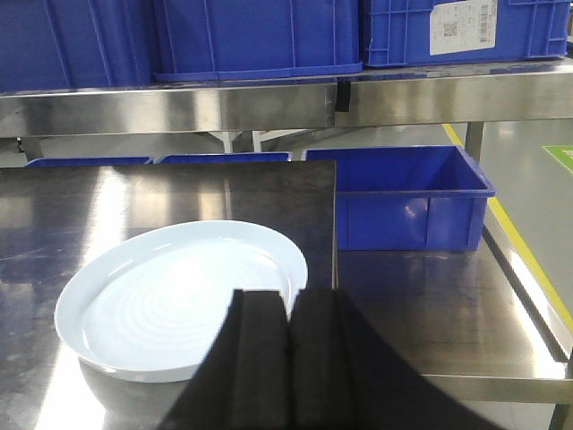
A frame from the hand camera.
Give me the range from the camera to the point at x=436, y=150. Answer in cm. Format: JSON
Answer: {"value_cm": 127.9}
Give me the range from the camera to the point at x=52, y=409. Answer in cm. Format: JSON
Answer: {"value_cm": 26.0}
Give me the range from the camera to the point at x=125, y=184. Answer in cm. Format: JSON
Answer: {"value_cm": 56.5}
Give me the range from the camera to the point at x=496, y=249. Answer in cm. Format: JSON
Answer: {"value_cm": 109.1}
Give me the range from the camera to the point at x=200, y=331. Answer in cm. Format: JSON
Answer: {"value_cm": 31.5}
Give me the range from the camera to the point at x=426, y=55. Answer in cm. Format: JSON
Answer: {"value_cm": 72.3}
